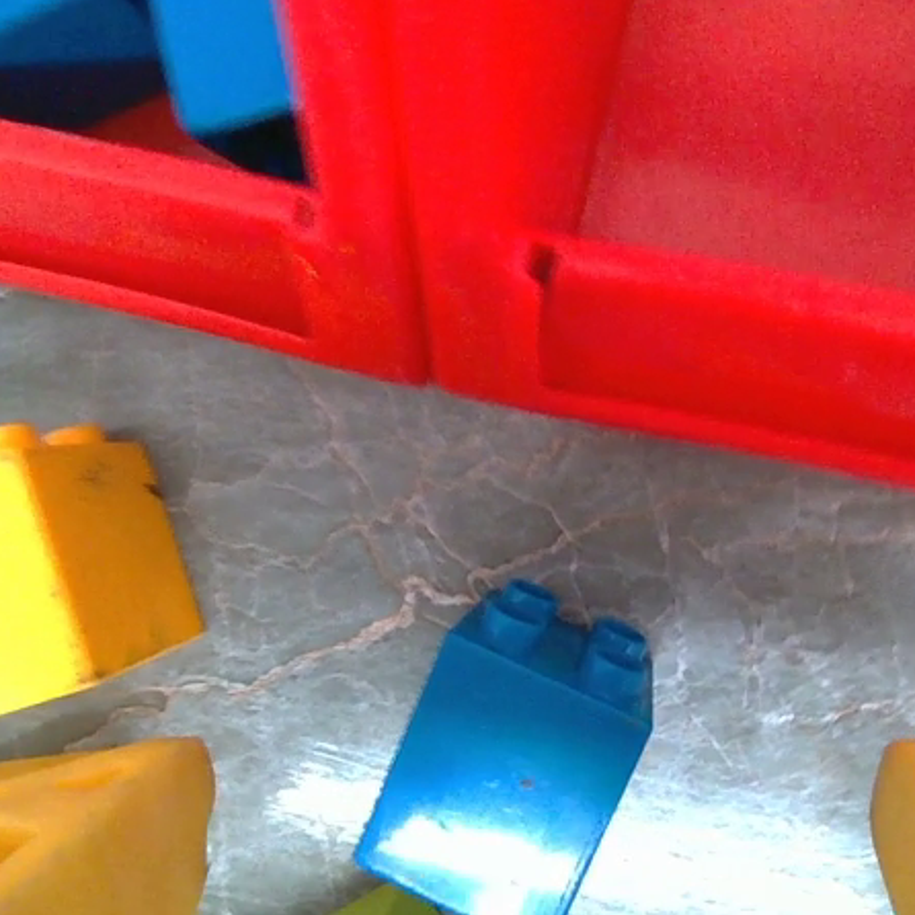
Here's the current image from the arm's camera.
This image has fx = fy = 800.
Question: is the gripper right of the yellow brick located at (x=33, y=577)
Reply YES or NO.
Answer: YES

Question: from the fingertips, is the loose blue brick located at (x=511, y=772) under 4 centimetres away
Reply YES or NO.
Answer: YES

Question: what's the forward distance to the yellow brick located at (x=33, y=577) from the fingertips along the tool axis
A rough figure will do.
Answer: The yellow brick located at (x=33, y=577): 3 centimetres.

